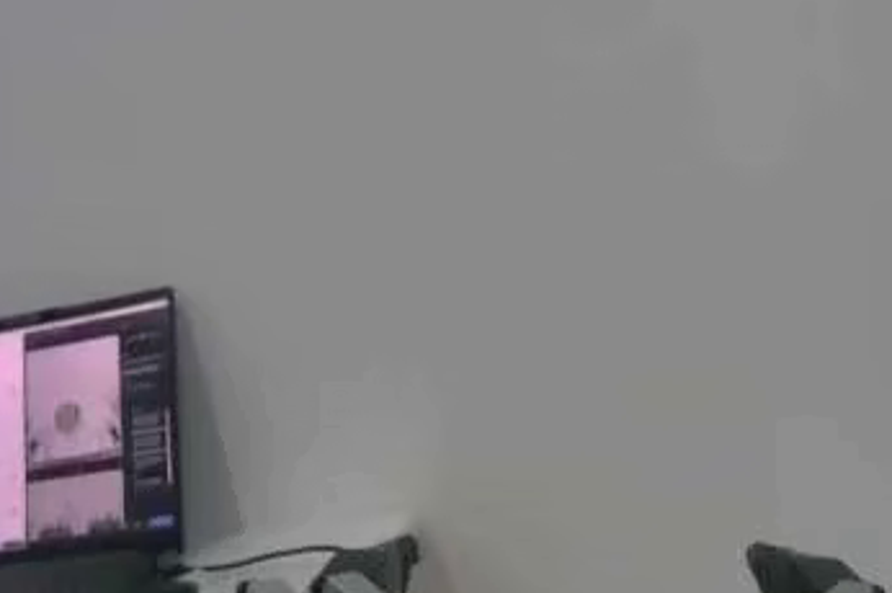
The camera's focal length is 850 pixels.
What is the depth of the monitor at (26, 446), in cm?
87.2
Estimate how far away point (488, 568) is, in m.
0.782
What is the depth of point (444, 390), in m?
0.784
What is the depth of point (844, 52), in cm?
68.2
